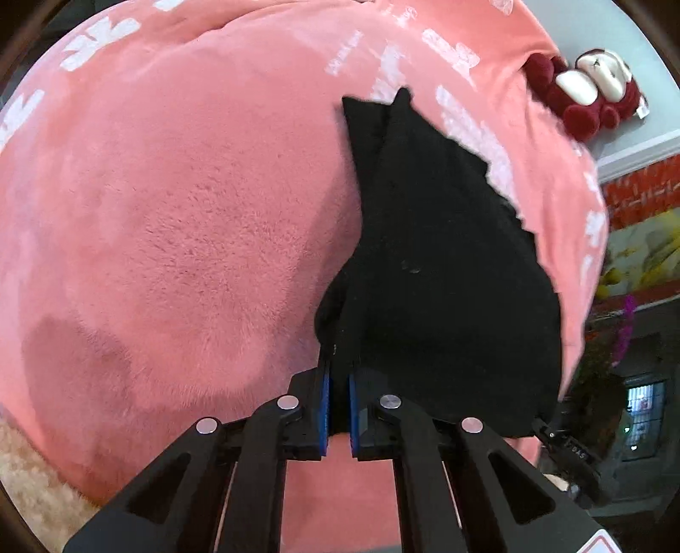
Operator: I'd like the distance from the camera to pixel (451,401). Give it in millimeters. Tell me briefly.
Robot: Pixel (451,401) has a depth from the camera of 174 millimeters.
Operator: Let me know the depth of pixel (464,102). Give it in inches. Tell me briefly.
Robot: The range from the camera to pixel (464,102) is 14.0 inches.
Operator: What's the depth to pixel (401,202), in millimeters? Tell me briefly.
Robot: The camera is separated from pixel (401,202) by 170 millimeters.
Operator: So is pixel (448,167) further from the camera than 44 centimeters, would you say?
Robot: No.
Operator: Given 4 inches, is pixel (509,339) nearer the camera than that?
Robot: No.
